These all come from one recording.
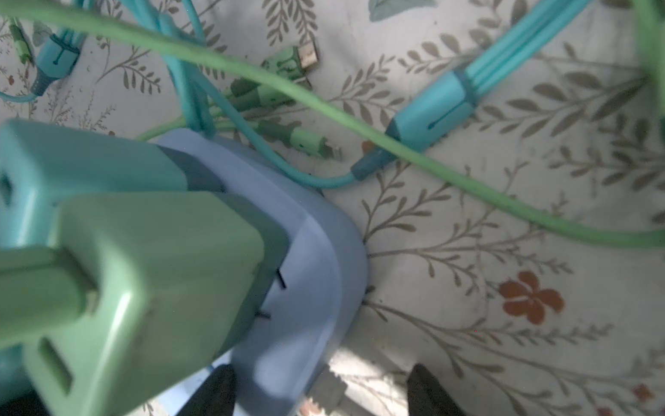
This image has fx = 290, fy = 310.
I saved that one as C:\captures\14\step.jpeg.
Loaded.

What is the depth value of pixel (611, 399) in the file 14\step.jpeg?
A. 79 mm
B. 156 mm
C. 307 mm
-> A. 79 mm
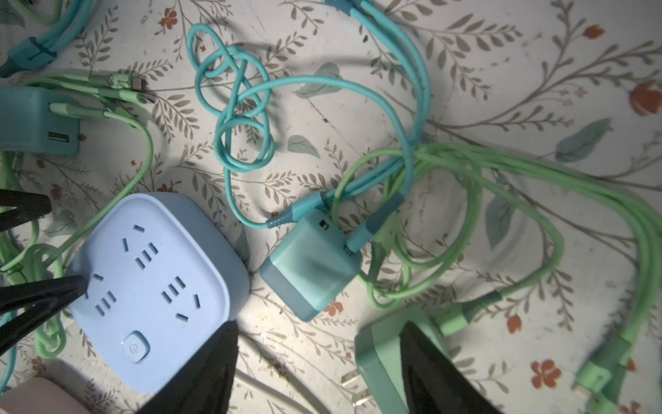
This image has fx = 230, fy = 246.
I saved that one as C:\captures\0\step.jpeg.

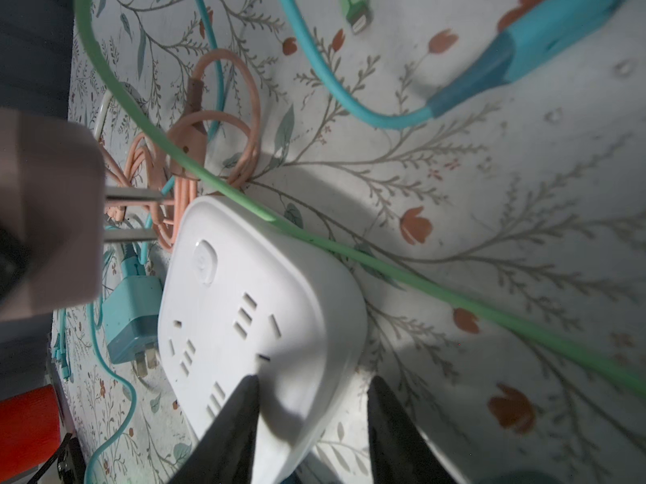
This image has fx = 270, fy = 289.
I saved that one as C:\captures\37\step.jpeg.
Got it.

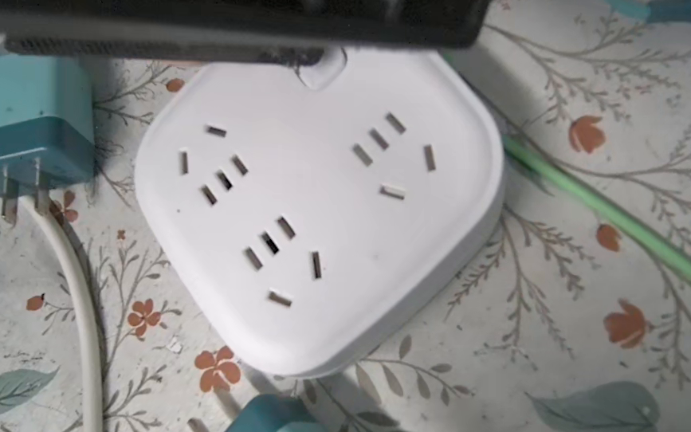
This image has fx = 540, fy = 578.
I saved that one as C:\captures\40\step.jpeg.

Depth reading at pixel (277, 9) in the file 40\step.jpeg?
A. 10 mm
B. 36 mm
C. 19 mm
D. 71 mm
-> D. 71 mm
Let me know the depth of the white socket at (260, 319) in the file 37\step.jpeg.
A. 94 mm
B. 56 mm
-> A. 94 mm
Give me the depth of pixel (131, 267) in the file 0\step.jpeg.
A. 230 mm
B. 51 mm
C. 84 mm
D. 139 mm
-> D. 139 mm
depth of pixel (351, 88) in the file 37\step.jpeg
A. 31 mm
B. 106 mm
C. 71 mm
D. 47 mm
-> B. 106 mm
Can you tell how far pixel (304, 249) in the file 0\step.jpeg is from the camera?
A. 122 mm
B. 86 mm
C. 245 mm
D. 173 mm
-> A. 122 mm
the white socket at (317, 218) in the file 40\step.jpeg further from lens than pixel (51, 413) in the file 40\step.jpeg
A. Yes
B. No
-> B. No
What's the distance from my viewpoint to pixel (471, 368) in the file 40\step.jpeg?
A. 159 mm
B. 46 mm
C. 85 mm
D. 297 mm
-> A. 159 mm
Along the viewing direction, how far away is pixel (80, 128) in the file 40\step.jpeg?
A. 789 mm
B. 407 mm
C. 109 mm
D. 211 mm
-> D. 211 mm
